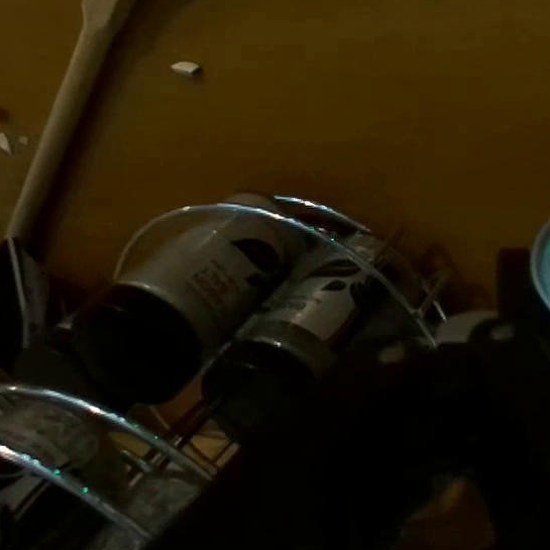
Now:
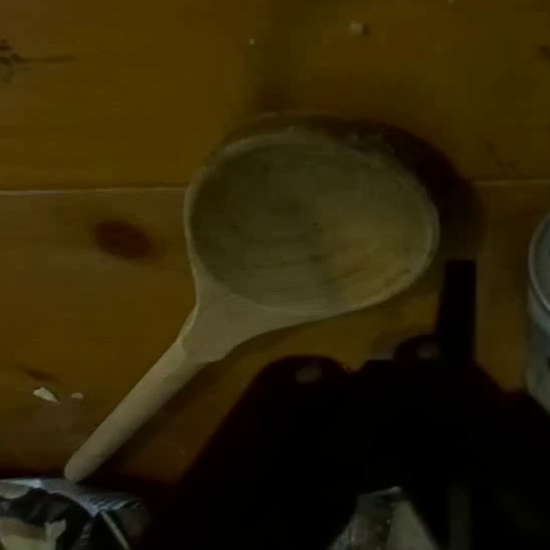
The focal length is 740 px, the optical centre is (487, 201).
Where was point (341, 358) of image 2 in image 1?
[195, 54]
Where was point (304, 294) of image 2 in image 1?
out of view
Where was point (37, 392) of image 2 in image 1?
out of view
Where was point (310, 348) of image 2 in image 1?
[175, 44]
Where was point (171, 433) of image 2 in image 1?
[83, 193]
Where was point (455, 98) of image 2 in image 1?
out of view
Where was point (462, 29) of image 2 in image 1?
out of view
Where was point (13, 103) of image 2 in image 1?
out of view
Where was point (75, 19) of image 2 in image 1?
out of view
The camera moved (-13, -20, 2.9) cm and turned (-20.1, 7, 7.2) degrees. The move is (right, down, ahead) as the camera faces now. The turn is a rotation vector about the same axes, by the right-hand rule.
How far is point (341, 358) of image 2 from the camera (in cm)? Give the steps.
Match in image 1: (195, 54)
Lens distortion: small
Corrected for the turn = (195, 54) rotated by (20.1, -7, -7.2) degrees = (-7, -214)
Disparity in y = -214 - 358 = -572 px
Pixels from centre = -214 - 201 = -415 px
Depth = (focal length * move down - pixels from centre * move ahead) / disparity = (740 * (-20) - (-415) * 2.9) / (-572) = (-14800 - (-1203.5)) / (-572) = -13596.5 / (-572) = 23.8 cm
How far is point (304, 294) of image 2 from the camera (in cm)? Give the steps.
Match in image 1: out of view, so can't triangulate
Estimated depth ≈ 19.2 cm
